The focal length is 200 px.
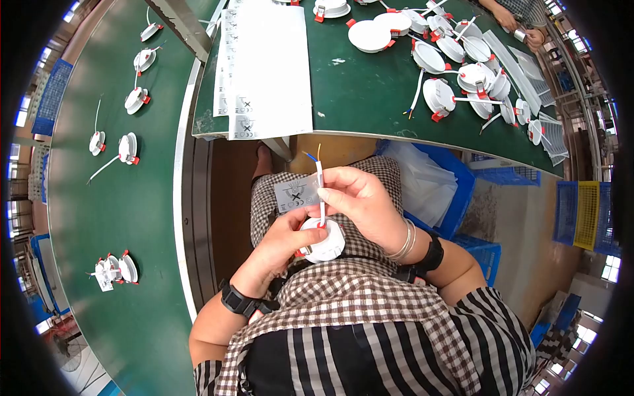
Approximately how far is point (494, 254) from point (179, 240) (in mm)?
1358

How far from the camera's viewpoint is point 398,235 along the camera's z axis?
0.224 m

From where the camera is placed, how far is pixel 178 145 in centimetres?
31.2

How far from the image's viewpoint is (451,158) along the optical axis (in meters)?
0.973

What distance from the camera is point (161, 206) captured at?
316 millimetres

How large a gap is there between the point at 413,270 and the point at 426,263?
0.067ft

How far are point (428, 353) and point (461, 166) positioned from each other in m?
1.172

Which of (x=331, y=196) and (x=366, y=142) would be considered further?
(x=366, y=142)

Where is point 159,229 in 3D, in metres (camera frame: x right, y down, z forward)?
(-0.323, 0.066, 0.318)

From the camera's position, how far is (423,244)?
23.5cm

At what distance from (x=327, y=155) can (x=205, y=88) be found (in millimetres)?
843

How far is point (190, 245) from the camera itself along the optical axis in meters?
0.344

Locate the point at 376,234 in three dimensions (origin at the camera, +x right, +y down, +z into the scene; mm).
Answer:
(68, 43, 224)

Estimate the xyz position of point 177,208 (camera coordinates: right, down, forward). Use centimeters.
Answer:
(-26.4, 2.1, 31.6)

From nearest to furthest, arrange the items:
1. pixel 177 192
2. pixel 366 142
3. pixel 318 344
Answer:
pixel 318 344, pixel 177 192, pixel 366 142

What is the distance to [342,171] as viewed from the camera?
0.236 meters

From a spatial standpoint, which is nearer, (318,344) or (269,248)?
(318,344)

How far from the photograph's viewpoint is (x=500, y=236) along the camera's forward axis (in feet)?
3.813

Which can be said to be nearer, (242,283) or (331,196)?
(331,196)

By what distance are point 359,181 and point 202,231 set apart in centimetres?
36.5

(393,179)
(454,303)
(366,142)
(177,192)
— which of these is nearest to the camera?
(454,303)

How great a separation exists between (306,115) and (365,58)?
16.4cm

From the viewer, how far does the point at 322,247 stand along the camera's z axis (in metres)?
0.284
